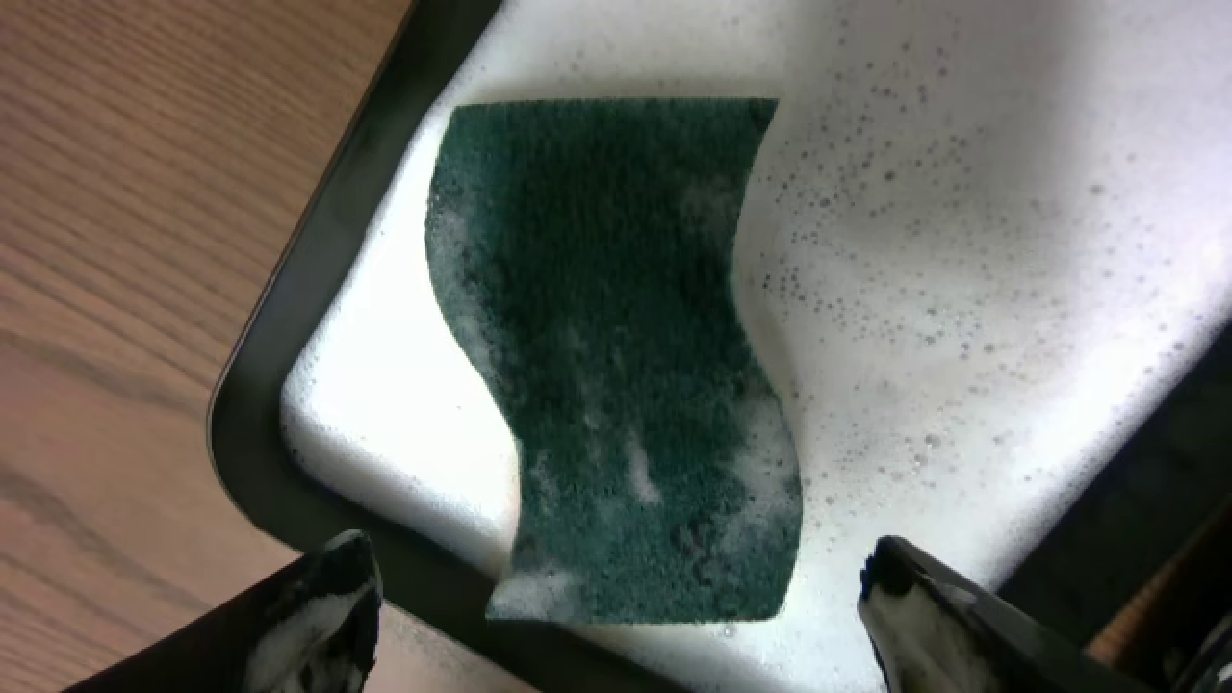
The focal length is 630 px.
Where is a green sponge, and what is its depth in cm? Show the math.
Location: (588, 189)
Edges: (595, 101), (630, 620)
Span in pixels = √((630 - 595)² + (620 - 101)²) = 520 px
True span ≈ 12.7 cm
Distance = focal length · true span / span in pixels = 630 · 12.7 / 520 = 15.4 cm
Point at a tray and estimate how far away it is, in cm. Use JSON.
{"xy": [955, 449], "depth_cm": 16.6}
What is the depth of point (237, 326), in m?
0.175
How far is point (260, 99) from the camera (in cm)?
16.2
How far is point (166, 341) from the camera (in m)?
0.177
